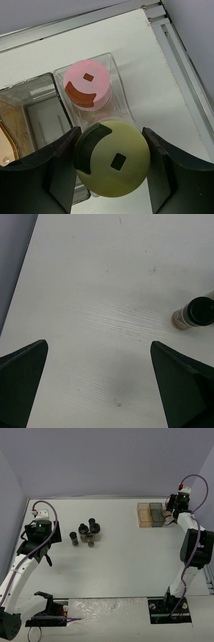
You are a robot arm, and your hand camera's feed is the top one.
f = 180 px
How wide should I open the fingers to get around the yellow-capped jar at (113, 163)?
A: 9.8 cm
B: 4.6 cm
B
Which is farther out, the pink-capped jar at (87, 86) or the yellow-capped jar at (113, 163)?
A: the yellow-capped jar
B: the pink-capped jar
B
